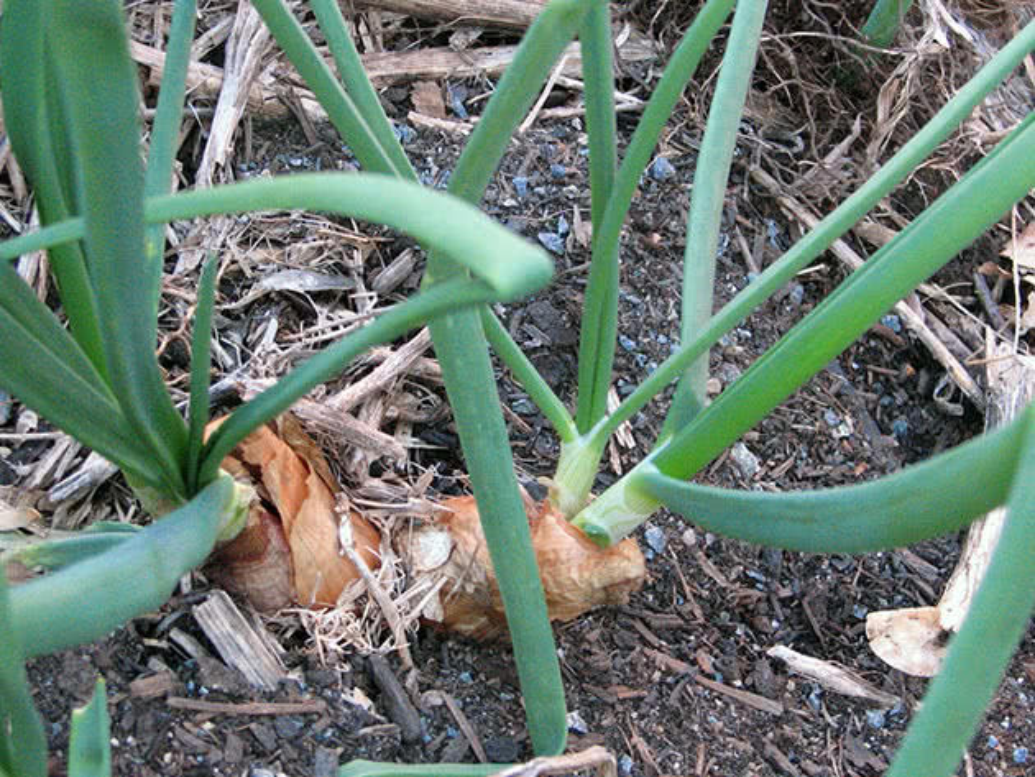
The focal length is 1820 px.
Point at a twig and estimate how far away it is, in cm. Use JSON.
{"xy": [899, 306], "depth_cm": 64.4}
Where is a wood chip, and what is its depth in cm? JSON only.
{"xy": [248, 707], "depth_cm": 47.4}
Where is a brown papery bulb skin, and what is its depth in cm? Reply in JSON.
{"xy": [554, 556], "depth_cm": 50.2}
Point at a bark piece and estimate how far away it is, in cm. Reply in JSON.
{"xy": [832, 675], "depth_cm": 53.8}
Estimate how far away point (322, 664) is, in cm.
49.4
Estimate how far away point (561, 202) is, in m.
0.631
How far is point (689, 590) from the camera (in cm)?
55.4
